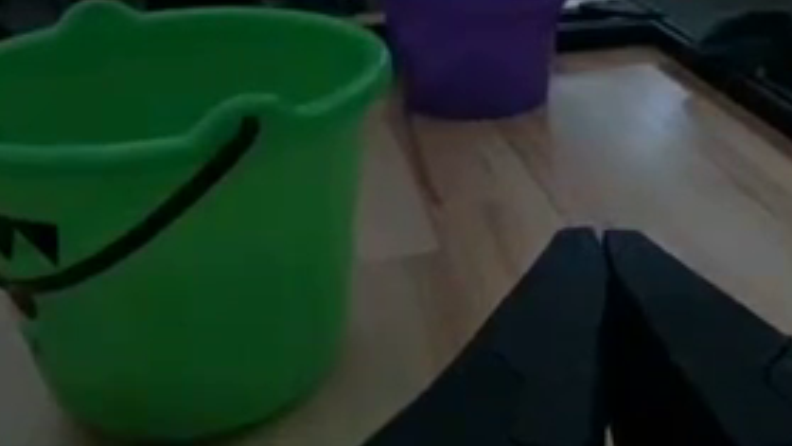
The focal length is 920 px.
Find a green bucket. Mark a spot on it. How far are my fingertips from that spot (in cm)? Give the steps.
Where the fingertips would meet: pixel (606, 266), depth ≈ 10.9 cm
Green bucket: pixel (191, 257), depth ≈ 29.8 cm
Ahead = object depth - fingertip depth = 29.8 - 10.9 = 18.9 cm
Right of the fingertips ≈ -11.6 cm
Down from the fingertips ≈ 2.9 cm
Total distance = √(ahead² + right² + down²) = √(18.9² + (-11.6)² + 2.9²) = 22.4 cm
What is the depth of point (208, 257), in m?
0.300
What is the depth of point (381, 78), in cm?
33.2
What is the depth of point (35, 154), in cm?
26.6
